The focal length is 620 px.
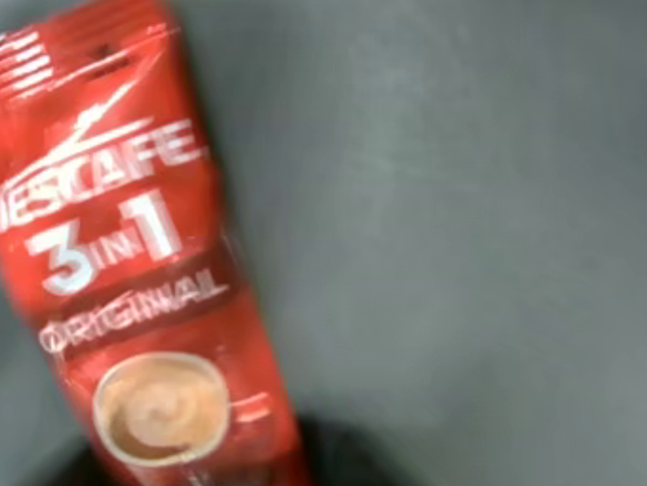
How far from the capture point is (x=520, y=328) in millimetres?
97

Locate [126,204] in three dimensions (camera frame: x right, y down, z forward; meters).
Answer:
(-0.024, -0.005, 0.073)

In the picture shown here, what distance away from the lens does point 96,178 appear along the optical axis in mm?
72

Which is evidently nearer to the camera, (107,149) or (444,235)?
(107,149)

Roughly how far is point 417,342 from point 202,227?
38 millimetres

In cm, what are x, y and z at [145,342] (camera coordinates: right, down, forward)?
(-2.3, 1.3, 7.6)

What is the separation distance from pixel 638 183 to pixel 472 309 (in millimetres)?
29

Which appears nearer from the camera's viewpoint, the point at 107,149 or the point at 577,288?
the point at 107,149

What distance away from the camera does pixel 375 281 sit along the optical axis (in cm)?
9.2

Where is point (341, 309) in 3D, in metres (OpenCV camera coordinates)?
(0.002, 0.010, 0.092)

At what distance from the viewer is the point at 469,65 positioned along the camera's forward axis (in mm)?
86

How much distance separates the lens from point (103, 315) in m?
0.075

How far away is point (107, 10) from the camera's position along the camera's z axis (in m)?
0.071

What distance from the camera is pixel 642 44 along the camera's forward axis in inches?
3.51

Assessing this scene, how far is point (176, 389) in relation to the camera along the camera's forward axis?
78mm

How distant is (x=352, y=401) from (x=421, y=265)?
0.91 inches

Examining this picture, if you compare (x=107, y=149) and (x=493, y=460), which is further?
(x=493, y=460)

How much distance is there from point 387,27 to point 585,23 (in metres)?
0.026

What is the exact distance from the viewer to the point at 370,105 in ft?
0.278

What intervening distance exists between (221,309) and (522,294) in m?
0.045
